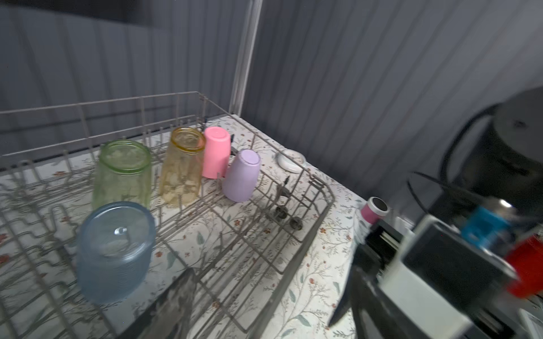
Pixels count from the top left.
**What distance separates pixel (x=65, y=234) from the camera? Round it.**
The depth is 34 cm.

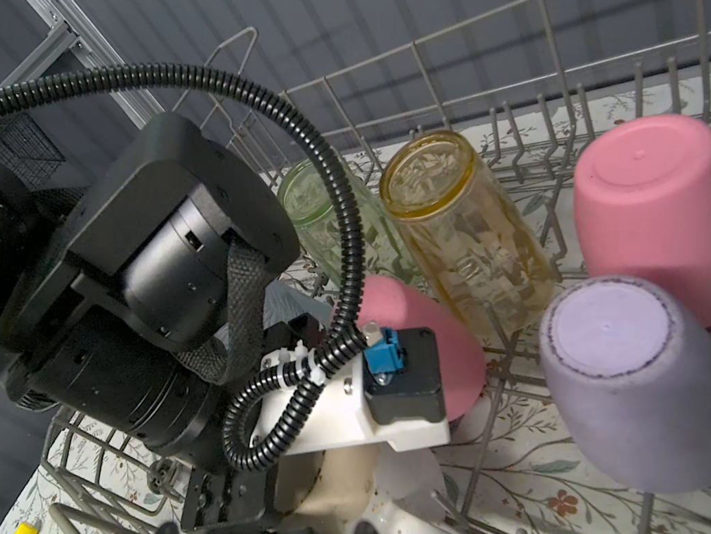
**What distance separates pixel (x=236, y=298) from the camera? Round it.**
The depth is 16 cm.

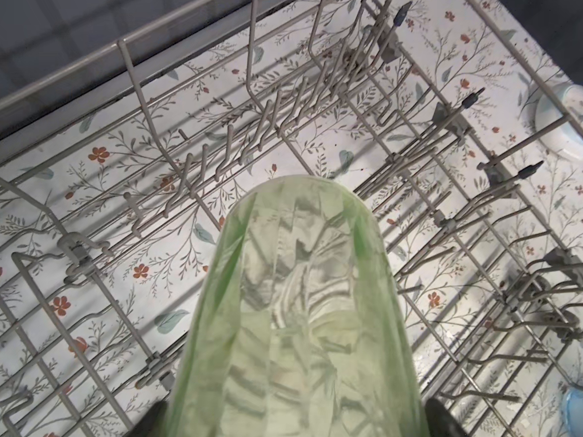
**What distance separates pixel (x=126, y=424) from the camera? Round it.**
The depth is 30 cm.

